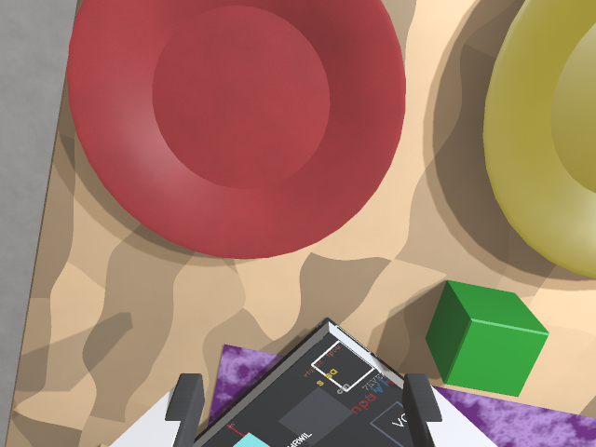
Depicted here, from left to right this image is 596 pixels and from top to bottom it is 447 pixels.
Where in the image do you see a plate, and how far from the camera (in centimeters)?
(237, 115), 23.0 centimeters

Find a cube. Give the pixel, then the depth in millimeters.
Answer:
(484, 338), 232 millimeters

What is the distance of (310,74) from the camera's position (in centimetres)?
22.2

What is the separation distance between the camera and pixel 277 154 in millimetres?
237

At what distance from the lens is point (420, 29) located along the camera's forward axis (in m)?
0.218

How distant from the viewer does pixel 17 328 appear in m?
1.415

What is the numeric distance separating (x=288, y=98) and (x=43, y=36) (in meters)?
1.143

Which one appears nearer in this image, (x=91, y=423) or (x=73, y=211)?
(x=73, y=211)

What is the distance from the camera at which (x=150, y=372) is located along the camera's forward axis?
296 millimetres

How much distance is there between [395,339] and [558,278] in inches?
4.07

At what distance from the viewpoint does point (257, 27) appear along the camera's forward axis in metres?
0.215

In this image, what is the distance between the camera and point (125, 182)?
9.12 inches

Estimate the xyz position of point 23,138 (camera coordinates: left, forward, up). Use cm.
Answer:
(73.2, 119.3, 22.7)

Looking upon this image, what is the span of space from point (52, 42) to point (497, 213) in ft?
3.936

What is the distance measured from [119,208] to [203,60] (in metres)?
0.096

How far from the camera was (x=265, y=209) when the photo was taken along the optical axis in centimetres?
24.3

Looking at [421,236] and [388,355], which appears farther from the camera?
[388,355]

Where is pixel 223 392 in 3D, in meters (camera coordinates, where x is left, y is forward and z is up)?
(0.050, 0.300, -0.114)

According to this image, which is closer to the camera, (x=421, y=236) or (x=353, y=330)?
(x=421, y=236)
